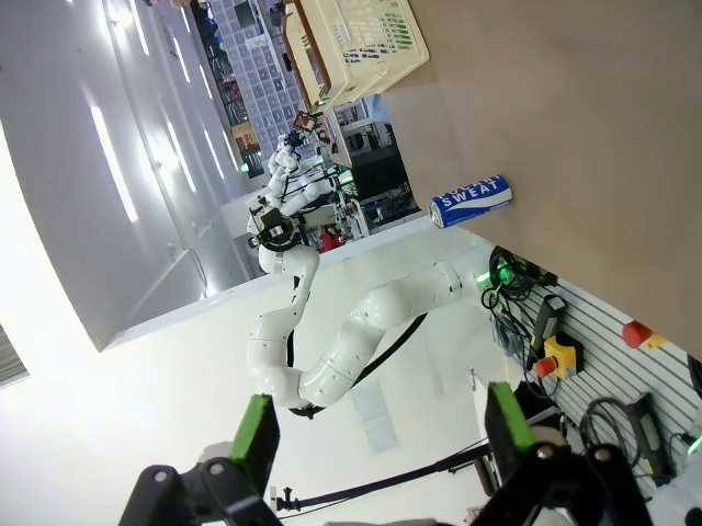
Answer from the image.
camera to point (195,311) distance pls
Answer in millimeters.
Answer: Point (195,311) sits about 1990 millimeters away.
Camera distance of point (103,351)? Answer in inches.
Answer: Point (103,351) sits about 75.8 inches away.
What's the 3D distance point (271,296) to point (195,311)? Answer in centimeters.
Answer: Somewhere around 42.9 centimeters.
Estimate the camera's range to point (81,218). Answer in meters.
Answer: 2.155 meters or so.
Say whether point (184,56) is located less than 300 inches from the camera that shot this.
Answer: yes
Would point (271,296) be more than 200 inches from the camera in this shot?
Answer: no
